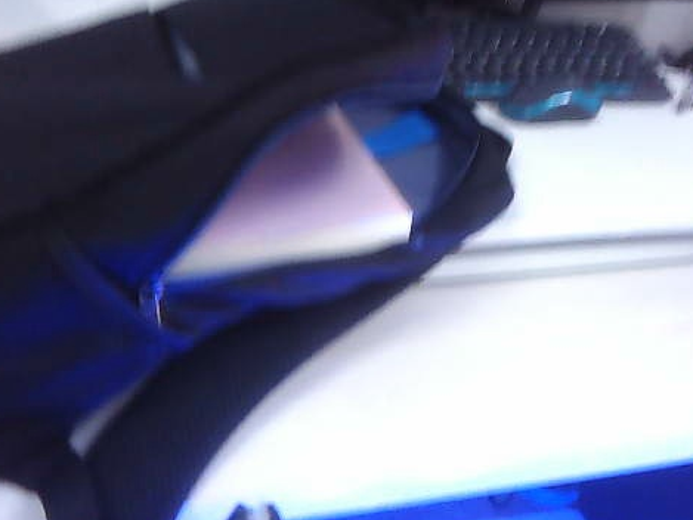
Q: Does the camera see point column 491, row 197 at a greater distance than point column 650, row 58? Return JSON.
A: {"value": false}
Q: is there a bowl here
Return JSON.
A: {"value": false}
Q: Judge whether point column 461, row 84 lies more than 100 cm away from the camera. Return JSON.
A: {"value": false}
